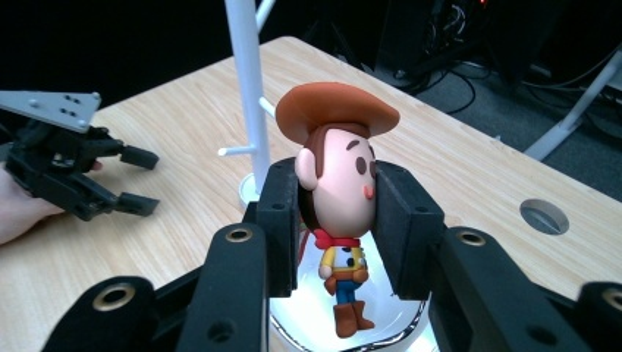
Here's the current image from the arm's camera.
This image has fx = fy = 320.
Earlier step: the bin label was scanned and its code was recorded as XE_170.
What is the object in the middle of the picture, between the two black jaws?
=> A cowboy doll figure
Which one is farther, camera-wise: the wooden table at pixel (477, 169) or the white stand at pixel (248, 81)?
=> the wooden table
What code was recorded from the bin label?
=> XE_170
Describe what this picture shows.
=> A black gripper holds a toy cowboy figure with a brown hat above a white dish on a light wooden table, with a white pegged stand behind it and another gripper at the left.
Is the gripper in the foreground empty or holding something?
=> Holding something
